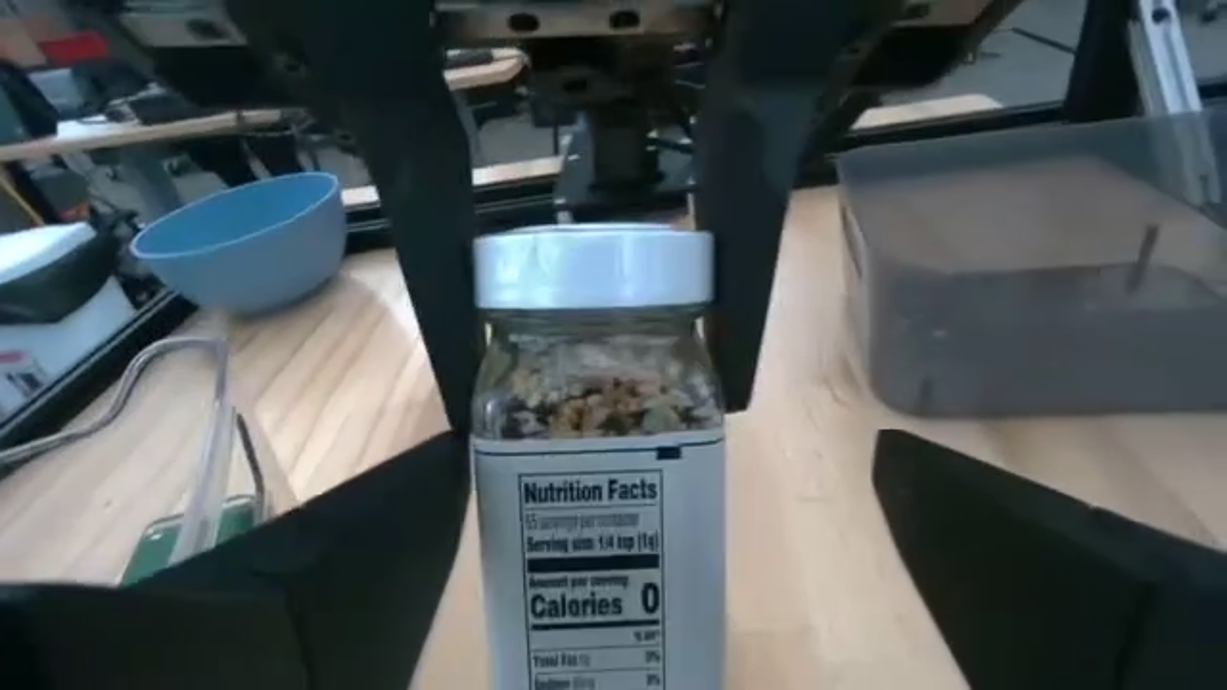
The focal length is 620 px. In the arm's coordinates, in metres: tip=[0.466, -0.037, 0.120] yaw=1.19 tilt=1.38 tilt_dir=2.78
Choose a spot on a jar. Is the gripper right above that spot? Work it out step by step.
Jar: pixel (595, 480)
Spot straight below the gripper: (675, 458)
Gap right in the image ≈ -0.013 m
Gap up in the image ≈ -0.014 m
Image right, in the arm's axes = (cos(yaw), sin(yaw)) = (cos(1.19), sin(1.19)) = (0.372, 0.928)
Image up, in the arm's axes = (-sin(yaw), cos(yaw)) = (-0.928, 0.372)
Move = gap right × image right + gap up × image up = -0.013 × (0.372, 0.928) + (-0.014) × (-0.928, 0.372) = (0.008, -0.017) m
Target = tip + move = (0.466, -0.037) + (0.008, -0.017) = (0.474, -0.054) m
Length of the move = √(0.008² + (-0.017)²) = 0.019 m
Lined up (within 0.02 m)? 0.019 < 0.02, so yes
